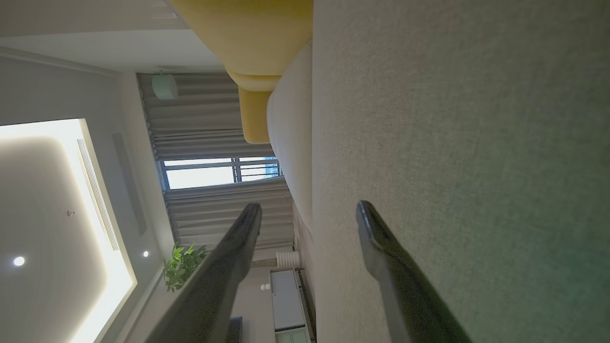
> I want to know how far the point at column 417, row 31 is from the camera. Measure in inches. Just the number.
5.0
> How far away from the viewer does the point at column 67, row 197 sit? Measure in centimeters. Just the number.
233.6
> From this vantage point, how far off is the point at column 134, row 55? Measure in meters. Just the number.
2.119
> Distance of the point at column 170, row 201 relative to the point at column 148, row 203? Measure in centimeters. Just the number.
29.5
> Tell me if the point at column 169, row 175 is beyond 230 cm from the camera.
yes
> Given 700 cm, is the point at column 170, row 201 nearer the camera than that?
yes
